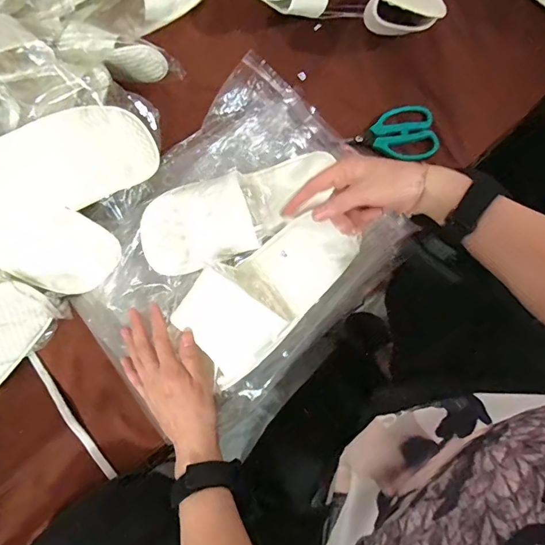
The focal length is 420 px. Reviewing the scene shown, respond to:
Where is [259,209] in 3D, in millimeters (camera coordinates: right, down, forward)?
(-18, -82, 545)

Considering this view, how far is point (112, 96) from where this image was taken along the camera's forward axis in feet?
1.605

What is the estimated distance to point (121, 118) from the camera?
48.4 cm

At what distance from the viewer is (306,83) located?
62.6 centimetres

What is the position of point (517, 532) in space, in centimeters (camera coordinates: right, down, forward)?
(13.0, 13.8, 22.4)

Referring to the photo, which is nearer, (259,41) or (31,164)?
(31,164)

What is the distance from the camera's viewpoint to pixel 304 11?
0.615 m

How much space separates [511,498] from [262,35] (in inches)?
25.30

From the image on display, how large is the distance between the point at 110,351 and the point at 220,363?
144mm

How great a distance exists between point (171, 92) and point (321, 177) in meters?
0.331

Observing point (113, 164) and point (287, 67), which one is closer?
point (113, 164)

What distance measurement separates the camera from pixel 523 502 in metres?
0.229

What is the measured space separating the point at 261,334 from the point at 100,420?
0.209 m

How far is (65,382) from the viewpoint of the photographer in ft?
1.608

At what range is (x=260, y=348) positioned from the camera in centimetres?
46.3

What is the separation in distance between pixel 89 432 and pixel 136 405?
58mm

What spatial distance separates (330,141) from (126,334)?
0.367 m

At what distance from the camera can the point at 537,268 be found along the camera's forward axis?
14.48 inches

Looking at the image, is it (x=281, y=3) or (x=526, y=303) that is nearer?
(x=526, y=303)

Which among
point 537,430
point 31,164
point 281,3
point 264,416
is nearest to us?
point 537,430

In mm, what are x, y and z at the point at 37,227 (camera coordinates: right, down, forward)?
(-263, -50, 462)

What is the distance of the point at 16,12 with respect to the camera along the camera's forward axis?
1.631ft

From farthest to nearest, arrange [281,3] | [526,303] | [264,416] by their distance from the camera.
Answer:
[264,416] → [281,3] → [526,303]
